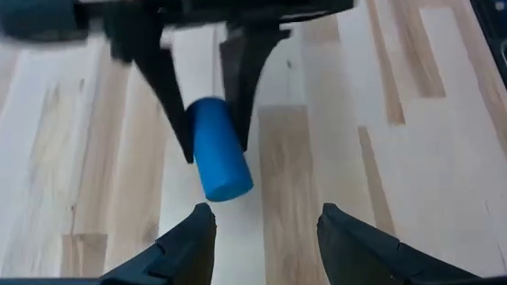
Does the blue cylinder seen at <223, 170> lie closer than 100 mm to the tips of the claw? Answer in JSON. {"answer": true}
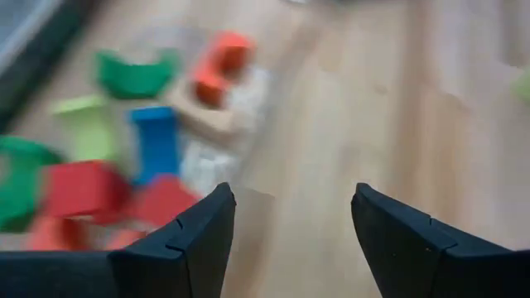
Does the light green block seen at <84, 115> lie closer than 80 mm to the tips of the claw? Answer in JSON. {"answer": false}
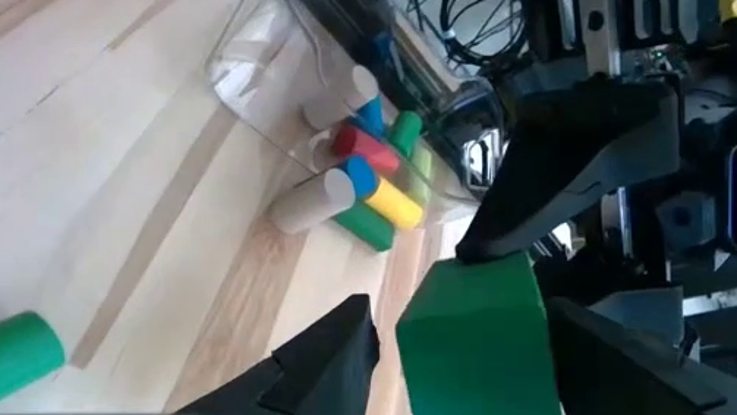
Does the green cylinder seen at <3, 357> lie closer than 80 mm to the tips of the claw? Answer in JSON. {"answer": false}
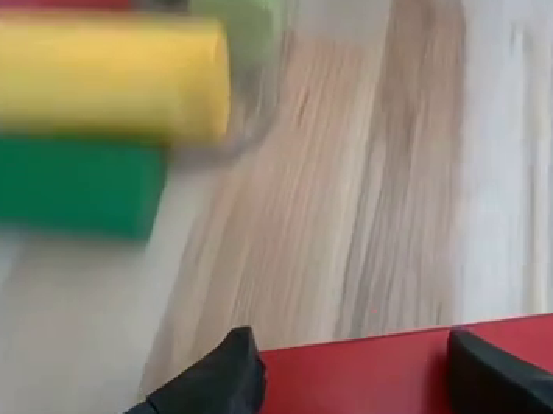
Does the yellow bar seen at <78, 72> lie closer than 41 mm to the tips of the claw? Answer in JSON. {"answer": false}
